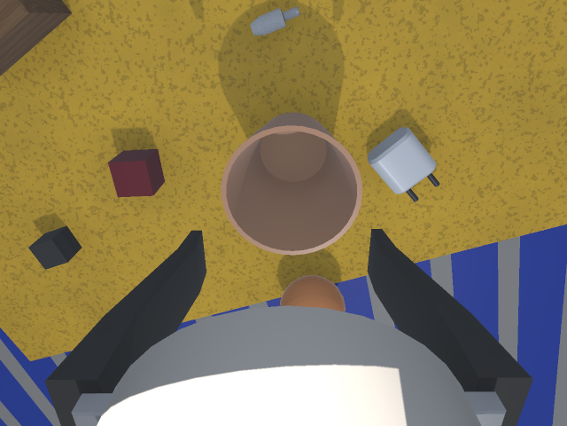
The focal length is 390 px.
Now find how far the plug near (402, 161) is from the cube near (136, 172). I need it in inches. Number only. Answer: 7.6
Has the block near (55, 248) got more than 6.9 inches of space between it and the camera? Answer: Yep.
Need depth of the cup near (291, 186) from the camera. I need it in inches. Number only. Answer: 11.9
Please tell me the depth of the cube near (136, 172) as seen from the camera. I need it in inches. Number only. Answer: 11.1
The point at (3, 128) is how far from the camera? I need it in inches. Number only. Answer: 11.8
